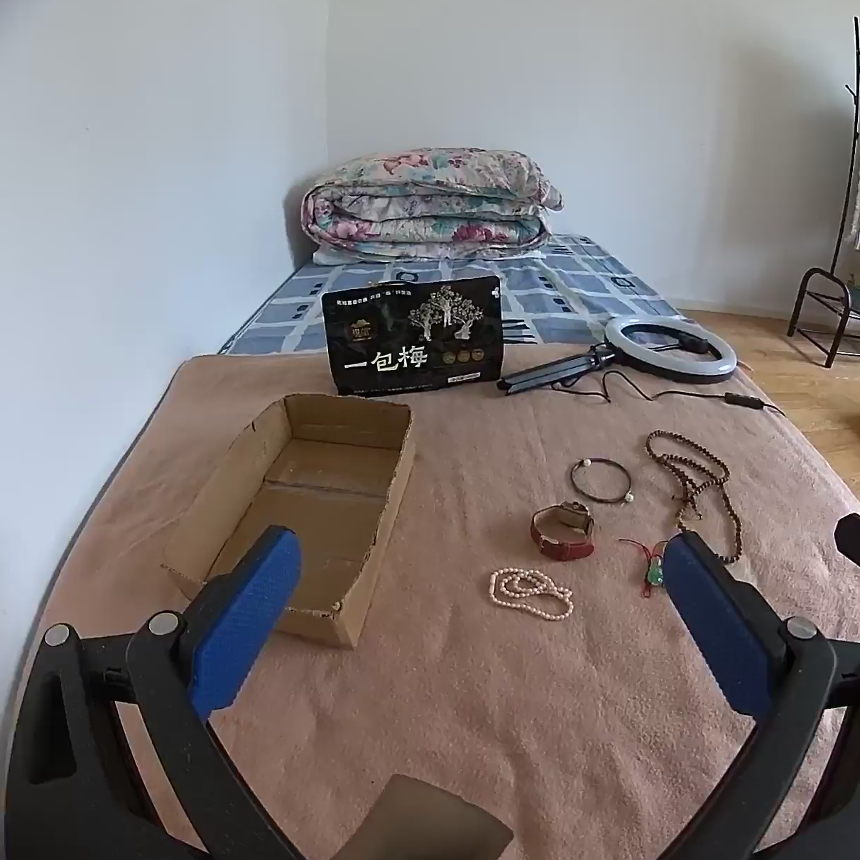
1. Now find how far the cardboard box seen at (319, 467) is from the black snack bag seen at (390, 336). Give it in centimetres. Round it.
20 cm
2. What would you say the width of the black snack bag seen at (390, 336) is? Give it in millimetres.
147 mm
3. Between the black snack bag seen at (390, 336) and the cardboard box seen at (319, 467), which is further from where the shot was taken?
the black snack bag
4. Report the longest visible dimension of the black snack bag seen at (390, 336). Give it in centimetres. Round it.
23 cm
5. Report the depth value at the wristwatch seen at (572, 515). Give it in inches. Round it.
16 in
